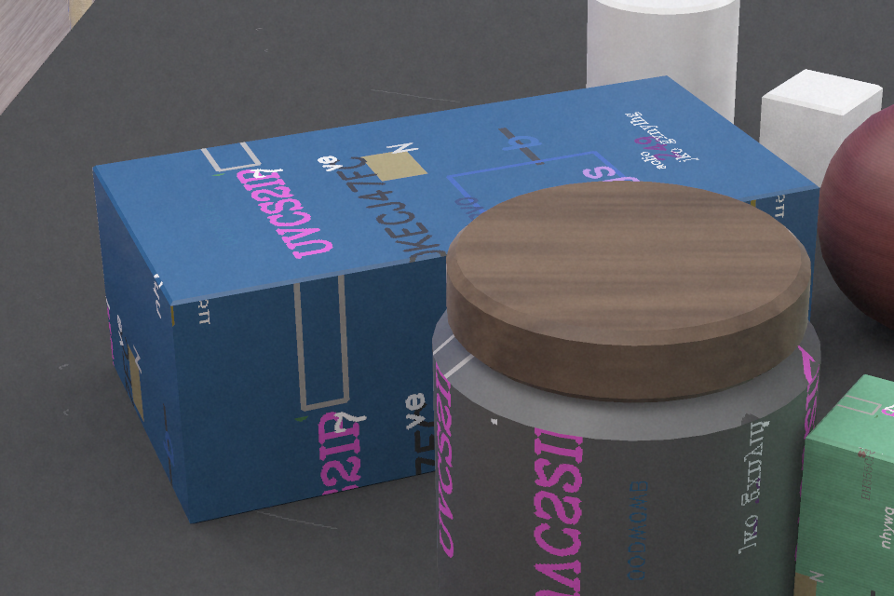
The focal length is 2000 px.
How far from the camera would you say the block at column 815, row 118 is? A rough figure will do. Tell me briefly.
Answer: Depth: 64 centimetres.
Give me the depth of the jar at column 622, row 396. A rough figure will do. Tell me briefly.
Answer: Somewhere near 36 centimetres.
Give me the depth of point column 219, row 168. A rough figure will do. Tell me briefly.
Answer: 52 centimetres, roughly.
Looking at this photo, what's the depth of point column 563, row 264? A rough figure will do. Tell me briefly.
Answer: Roughly 38 centimetres.
